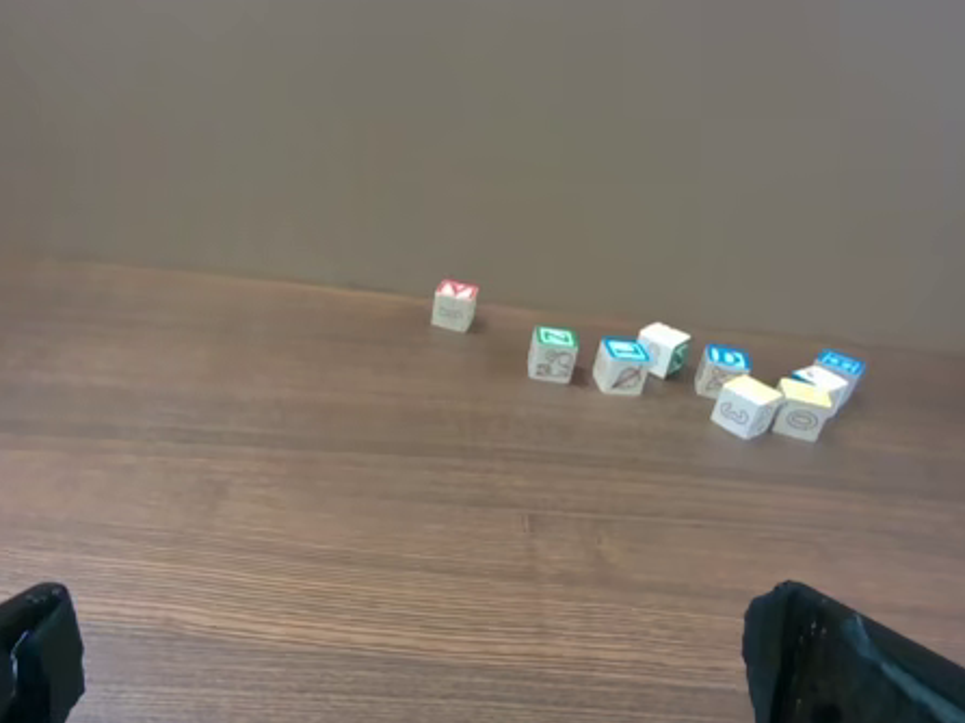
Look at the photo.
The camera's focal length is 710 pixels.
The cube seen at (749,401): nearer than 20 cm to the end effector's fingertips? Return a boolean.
false
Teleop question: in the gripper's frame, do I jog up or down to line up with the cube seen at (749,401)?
down
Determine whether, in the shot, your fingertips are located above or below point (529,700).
above
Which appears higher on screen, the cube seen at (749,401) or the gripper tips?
the cube seen at (749,401)
